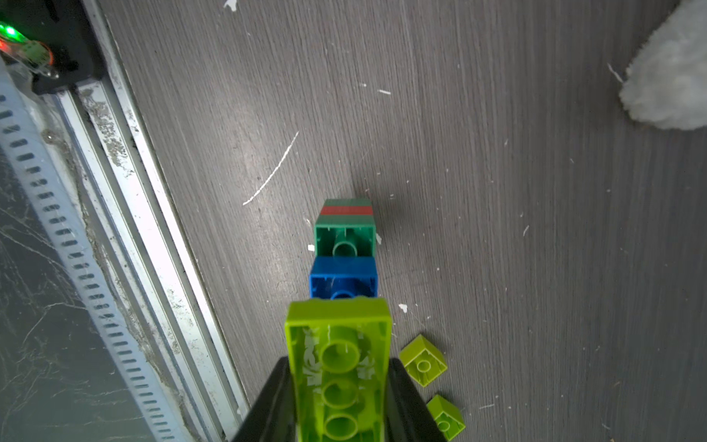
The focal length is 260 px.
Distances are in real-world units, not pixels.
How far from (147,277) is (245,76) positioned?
204 mm

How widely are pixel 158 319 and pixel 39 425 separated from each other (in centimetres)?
23.2

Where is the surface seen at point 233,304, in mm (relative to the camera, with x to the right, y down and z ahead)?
(-123, 79, 259)

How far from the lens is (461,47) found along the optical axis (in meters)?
0.197

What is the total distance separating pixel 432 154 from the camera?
0.218 metres

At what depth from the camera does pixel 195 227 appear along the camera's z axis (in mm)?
236

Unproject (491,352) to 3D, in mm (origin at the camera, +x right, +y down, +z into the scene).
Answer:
(142, 127, 272)

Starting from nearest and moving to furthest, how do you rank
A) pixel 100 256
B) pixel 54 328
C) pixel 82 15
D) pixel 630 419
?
pixel 82 15 < pixel 100 256 < pixel 54 328 < pixel 630 419

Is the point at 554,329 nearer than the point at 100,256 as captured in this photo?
No

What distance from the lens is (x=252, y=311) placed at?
0.856ft

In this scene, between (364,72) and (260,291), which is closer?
(364,72)

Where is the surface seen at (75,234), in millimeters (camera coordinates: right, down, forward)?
(-263, 12, 234)

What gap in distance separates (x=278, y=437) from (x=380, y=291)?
0.627 ft

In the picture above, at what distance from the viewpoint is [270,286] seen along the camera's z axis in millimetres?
252

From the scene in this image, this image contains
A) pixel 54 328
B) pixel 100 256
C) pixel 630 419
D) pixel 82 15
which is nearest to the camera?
pixel 82 15

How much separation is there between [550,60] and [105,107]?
0.353 m

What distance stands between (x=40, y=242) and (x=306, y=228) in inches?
10.07

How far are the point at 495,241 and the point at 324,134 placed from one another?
0.578ft

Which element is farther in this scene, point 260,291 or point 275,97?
point 260,291

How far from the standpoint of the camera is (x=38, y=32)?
18.4cm

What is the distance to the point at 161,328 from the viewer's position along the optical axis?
0.265 m

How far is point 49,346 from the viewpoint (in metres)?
0.268

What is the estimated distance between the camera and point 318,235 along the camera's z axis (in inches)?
5.34
